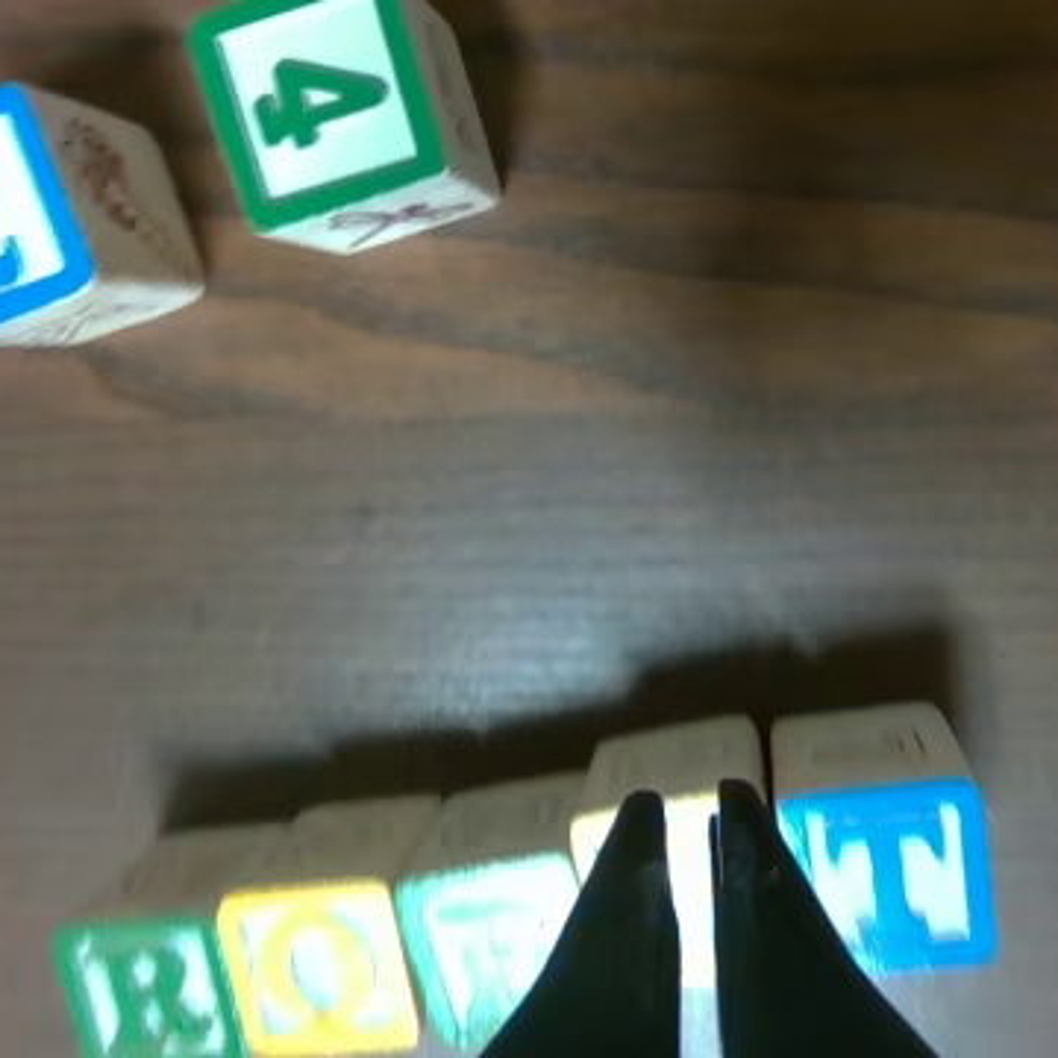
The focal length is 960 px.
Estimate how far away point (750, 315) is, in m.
0.16
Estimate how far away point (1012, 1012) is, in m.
0.18
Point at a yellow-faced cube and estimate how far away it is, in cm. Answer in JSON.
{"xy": [307, 915], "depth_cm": 15.2}
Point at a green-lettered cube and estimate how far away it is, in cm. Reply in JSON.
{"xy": [333, 74], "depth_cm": 12.8}
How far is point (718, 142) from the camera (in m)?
0.15
